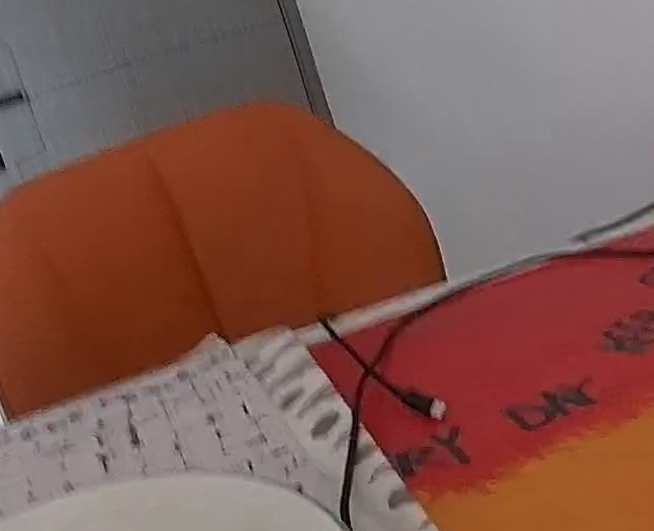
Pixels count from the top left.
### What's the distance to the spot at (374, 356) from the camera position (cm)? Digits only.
46.6

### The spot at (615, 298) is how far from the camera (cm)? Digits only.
47.0

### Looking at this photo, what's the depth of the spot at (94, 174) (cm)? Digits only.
79.1

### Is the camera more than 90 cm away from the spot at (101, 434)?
No

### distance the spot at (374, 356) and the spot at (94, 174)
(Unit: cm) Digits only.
45.6

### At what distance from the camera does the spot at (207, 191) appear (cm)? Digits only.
81.8

